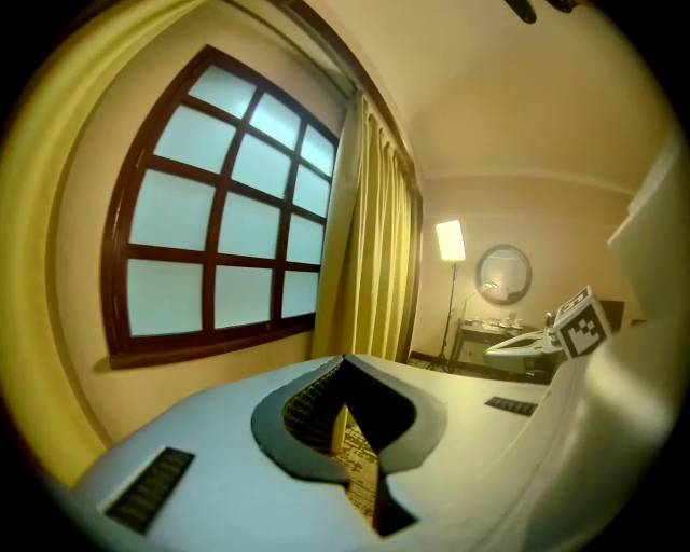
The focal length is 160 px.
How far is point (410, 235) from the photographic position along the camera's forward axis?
173.2 centimetres

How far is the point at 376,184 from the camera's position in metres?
0.96

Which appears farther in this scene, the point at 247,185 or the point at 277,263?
the point at 277,263

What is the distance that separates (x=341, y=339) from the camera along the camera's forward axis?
0.77 m

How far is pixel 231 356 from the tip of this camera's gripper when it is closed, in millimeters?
602

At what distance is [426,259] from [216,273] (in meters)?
2.36

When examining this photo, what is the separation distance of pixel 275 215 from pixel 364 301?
667mm

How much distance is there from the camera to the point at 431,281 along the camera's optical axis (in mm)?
2111

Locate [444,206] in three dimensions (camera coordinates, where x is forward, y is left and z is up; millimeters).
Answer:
(2063, -1494, 967)

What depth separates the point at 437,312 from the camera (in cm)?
203.9

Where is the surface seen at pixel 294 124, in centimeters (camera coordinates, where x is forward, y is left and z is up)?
(61.5, 23.4, 72.4)

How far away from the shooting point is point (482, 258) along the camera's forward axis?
1768 mm

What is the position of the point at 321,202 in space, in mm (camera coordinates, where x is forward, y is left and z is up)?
(841, 114, 382)

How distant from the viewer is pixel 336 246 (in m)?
0.74

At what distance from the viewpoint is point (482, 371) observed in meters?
1.59

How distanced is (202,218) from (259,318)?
1.366 ft

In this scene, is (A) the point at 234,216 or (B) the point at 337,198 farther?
(B) the point at 337,198

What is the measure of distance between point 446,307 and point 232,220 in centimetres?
242.9

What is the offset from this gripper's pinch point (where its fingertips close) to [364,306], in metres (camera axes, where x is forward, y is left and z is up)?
(0.845, -0.124, -0.154)

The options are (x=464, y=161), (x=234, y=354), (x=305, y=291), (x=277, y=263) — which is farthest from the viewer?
(x=464, y=161)

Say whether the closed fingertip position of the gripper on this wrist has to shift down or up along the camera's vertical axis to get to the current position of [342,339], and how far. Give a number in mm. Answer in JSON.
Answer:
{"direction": "down", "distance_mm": 274}

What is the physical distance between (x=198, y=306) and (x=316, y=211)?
0.67 meters

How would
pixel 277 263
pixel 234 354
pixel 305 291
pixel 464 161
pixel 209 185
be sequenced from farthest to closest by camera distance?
pixel 464 161 → pixel 305 291 → pixel 277 263 → pixel 234 354 → pixel 209 185

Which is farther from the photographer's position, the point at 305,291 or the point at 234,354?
the point at 305,291

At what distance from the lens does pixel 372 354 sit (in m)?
1.18

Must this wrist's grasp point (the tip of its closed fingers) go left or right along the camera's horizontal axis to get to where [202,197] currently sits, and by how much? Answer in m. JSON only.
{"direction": "left", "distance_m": 0.447}

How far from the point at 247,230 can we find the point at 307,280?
1.226 ft
